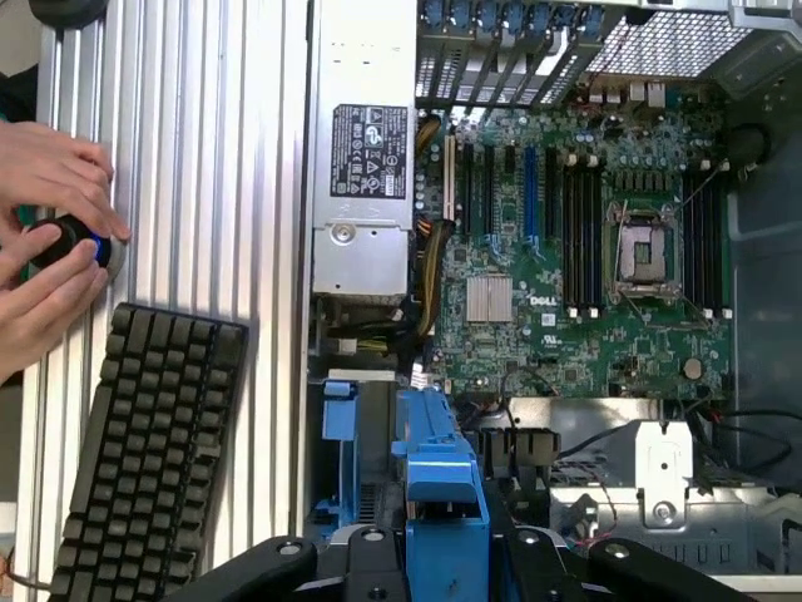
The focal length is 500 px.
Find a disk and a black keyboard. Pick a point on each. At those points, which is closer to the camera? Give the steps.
Disk: pixel (439, 482), depth ≈ 11.2 cm
Black keyboard: pixel (152, 453), depth ≈ 44.7 cm
Compare the depths: 11.2 < 44.7
Closer to the camera: disk
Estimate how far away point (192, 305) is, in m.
0.487
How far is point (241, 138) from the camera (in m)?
0.495
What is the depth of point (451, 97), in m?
0.478
